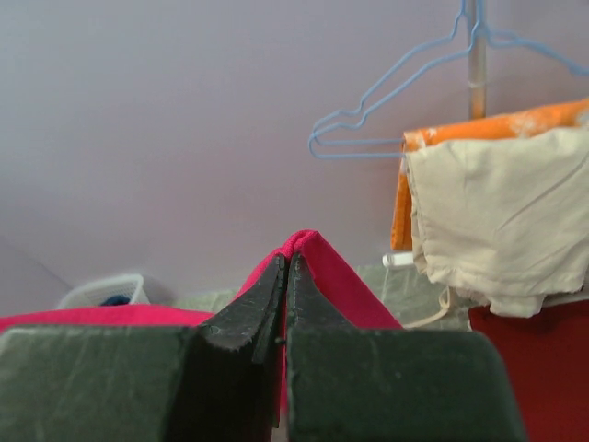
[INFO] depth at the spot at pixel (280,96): 54.9 cm
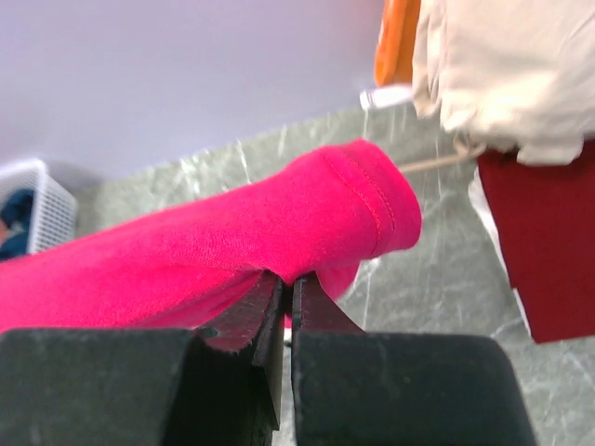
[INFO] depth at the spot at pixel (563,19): 27.6 cm
